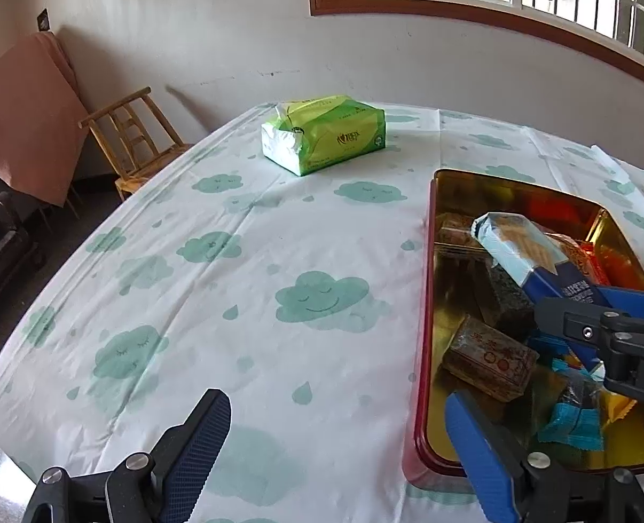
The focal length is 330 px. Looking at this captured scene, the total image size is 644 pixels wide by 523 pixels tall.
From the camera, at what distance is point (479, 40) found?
89.3 cm

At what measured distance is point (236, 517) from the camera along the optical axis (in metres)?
0.12

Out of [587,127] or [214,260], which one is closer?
[214,260]

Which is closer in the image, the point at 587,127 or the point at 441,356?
the point at 441,356

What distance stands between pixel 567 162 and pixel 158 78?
1743 mm

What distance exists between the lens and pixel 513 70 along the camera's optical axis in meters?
0.91

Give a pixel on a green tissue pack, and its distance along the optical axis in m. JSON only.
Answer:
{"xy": [323, 133], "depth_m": 0.361}

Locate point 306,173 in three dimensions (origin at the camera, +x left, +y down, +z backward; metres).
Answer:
(0.018, -0.102, -0.371)

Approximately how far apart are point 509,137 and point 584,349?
47.2 cm

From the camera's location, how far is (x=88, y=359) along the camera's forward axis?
8.03 inches

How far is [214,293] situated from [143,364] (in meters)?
0.08

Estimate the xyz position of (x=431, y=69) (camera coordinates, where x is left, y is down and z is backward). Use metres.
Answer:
(-0.392, -0.738, -1.034)

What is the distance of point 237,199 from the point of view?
1.131 ft

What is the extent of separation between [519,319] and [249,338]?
0.577 ft

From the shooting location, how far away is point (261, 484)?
0.452 ft

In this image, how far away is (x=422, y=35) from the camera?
0.96 m

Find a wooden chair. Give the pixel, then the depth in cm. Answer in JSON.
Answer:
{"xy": [136, 141], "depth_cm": 130.8}

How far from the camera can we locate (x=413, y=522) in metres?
0.12

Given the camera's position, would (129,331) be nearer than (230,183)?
Yes

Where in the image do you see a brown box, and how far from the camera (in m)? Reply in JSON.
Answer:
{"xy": [492, 365], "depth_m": 0.150}

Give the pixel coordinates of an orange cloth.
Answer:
(19,119)
